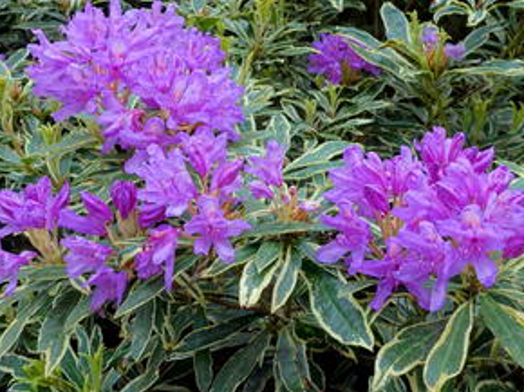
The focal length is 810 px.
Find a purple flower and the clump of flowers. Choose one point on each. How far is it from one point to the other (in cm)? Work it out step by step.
Purple flower: pixel (427, 264), depth ≈ 48.7 cm
Clump of flowers: pixel (430, 217), depth ≈ 48.8 cm
Difference in the image plane ≈ 2.8 cm
Depth difference = 48.8 - 48.7 = 0.1 cm
Total distance = √(difference in the image plane² + depth difference²) = √(2.8² + 0.1²) = 2.8 cm
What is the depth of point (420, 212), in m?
0.49
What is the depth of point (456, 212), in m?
0.49
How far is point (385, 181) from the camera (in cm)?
52.4
